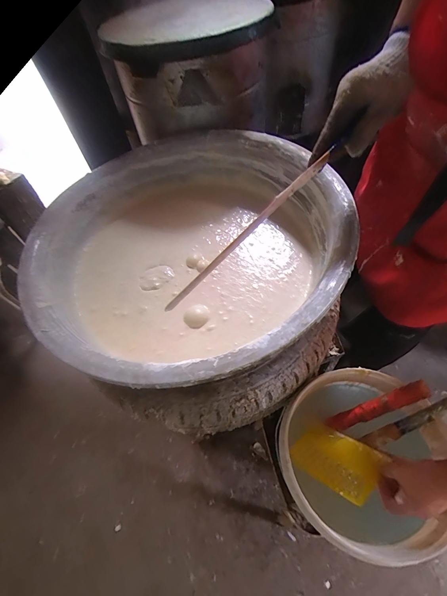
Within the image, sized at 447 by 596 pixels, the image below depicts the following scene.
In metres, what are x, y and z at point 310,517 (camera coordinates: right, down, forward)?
(0.132, 0.333, 0.424)

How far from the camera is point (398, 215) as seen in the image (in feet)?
2.006

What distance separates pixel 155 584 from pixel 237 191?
1.154m

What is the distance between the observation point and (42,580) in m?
0.812

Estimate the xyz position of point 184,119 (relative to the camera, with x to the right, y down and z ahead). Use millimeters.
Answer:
(-94, -436, 681)

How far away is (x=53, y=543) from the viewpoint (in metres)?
0.863

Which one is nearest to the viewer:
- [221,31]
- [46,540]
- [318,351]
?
[318,351]

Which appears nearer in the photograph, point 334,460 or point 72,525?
point 334,460

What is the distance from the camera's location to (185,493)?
3.030ft

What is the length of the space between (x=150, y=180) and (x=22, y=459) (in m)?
1.070

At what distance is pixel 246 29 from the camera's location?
562 mm

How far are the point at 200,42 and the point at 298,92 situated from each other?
597 mm

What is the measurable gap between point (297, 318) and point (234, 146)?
46.3cm

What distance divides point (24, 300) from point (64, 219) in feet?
0.744

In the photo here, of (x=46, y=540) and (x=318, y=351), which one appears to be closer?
(x=318, y=351)

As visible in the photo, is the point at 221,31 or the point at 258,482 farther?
the point at 258,482

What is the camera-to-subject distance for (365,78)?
0.338 meters

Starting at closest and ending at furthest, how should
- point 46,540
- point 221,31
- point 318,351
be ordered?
point 318,351, point 221,31, point 46,540

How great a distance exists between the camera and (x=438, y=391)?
1043 millimetres

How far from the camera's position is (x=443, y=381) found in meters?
1.050

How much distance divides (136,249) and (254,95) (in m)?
0.483

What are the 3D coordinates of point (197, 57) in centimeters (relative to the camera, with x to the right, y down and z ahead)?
(-5.2, -49.4, 57.3)

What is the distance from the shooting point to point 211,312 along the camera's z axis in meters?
0.511
